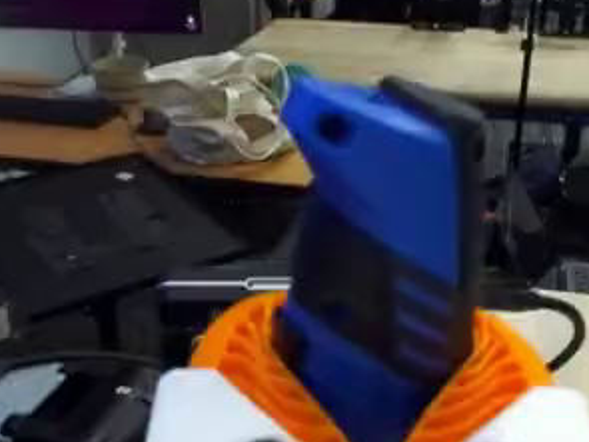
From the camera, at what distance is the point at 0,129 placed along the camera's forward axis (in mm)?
1643

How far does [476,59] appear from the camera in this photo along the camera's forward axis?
2249 millimetres

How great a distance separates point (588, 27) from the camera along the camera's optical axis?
2624mm

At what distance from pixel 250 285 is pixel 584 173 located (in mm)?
2463

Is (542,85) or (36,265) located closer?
(36,265)

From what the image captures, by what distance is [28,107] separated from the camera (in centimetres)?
173.9

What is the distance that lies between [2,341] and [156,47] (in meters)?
0.940

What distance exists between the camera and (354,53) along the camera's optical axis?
228.9 cm

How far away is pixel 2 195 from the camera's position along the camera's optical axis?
1028mm

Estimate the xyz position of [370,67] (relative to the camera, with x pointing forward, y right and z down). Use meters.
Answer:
(2.135, 0.223, -0.446)

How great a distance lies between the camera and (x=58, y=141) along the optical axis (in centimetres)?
157.1

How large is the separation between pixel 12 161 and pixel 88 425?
4.083 ft

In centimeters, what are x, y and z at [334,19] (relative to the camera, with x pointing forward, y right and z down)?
(383.1, 21.3, -104.3)

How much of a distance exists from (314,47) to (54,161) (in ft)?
3.692

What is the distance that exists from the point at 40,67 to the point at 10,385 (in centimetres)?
244.2

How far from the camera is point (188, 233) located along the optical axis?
91.1 centimetres

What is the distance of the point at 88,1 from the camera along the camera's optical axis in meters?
1.778

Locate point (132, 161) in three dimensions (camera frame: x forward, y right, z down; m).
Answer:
(1.113, -0.237, -0.088)

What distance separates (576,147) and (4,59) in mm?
2176
